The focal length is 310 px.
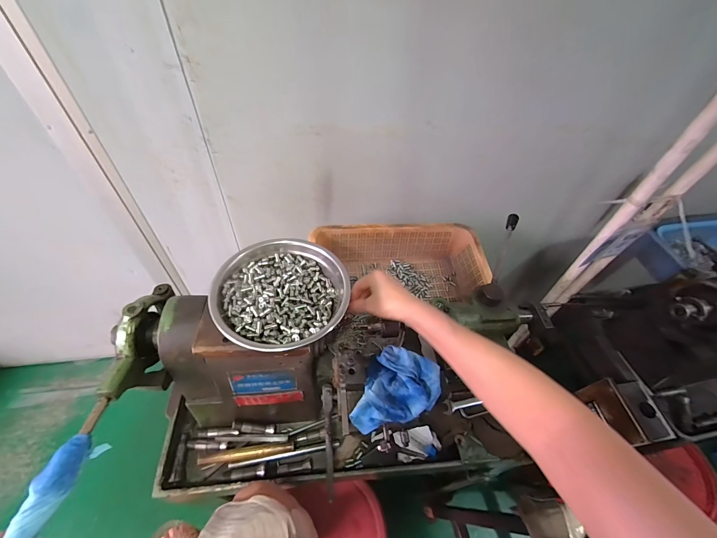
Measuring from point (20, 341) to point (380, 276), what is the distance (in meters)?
1.60

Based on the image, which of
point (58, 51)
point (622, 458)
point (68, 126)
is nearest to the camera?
point (622, 458)

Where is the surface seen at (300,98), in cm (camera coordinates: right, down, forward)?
(-11.9, -34.7, 64.0)

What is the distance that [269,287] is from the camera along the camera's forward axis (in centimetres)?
41.3

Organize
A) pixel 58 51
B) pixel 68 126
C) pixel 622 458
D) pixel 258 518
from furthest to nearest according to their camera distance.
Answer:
pixel 68 126 → pixel 58 51 → pixel 258 518 → pixel 622 458

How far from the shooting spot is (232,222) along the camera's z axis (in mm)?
862

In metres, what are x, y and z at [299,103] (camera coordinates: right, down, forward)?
(-0.122, -0.341, 0.647)

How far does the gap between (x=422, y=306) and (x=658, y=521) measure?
26.2cm

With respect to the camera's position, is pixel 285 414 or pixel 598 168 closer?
pixel 285 414

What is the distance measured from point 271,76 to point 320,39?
0.12 metres

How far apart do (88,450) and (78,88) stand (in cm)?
61.5

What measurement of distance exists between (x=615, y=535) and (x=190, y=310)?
479 mm

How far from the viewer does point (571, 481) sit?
0.26 metres

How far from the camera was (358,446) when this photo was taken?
595 millimetres

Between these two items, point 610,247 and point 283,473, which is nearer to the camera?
point 283,473

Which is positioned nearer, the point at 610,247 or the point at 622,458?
the point at 622,458

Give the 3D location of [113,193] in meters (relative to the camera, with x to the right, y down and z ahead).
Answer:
(-0.590, -0.180, 0.753)

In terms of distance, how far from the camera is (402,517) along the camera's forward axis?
3.540 ft

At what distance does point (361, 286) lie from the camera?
0.48 m

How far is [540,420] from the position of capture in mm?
291

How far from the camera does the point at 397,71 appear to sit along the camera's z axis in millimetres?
665

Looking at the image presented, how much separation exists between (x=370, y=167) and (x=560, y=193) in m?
0.70

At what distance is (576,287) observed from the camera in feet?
2.69
